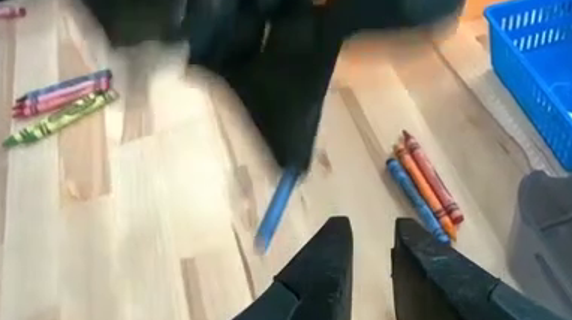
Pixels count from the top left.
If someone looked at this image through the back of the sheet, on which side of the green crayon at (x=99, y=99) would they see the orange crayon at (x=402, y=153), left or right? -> left
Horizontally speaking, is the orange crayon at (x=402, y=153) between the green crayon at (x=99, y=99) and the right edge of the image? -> yes
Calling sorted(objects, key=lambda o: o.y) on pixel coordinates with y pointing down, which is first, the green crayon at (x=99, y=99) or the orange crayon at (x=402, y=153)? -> the green crayon
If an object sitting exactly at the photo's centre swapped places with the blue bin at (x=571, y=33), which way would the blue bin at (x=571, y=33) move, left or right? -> left
